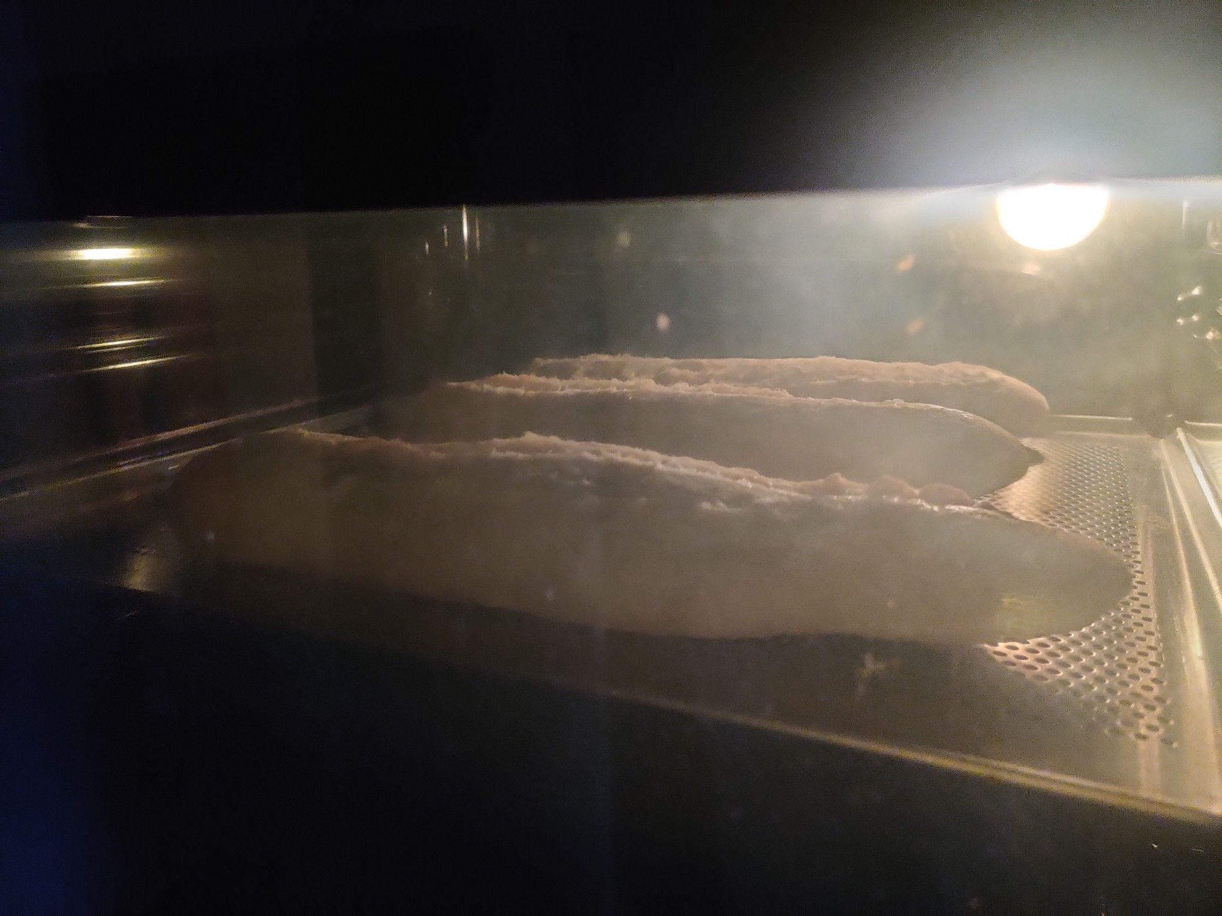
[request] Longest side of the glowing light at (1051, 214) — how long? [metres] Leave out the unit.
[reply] 0.057
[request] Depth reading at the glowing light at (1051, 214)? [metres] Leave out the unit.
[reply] 0.597
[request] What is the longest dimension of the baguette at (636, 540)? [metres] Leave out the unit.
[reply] 0.333
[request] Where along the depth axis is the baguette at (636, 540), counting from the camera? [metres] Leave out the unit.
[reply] 0.385
